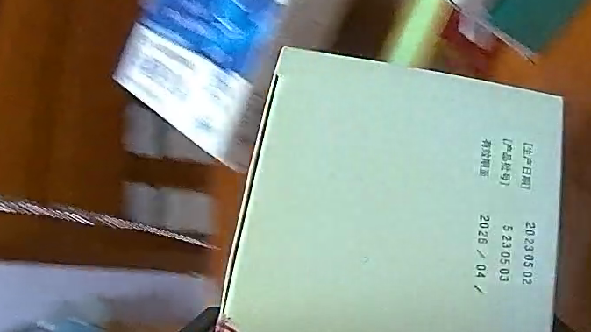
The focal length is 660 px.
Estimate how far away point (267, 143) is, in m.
0.130
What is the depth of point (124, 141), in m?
0.602
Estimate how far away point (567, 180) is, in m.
0.252
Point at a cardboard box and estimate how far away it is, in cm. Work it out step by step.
Pixel: (391, 264)
Opposite edges: (226, 278), (549, 329)
Size in pixels = sqrt((549 - 226)^2 + (329 - 278)^2) = 327 px
True size: about 6.2 cm
Distance from the camera = focal length * true size / size in pixels = 660 * 6.2 / 327 = 12.5 cm
